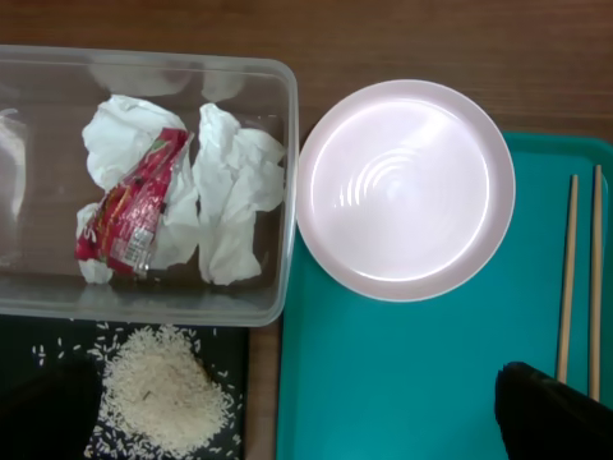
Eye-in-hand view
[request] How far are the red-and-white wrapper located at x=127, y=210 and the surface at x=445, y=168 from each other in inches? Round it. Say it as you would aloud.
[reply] eleven inches
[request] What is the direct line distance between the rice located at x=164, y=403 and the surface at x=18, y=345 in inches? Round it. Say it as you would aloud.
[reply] six inches
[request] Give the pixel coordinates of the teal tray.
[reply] x=402, y=371
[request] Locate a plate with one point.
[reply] x=404, y=189
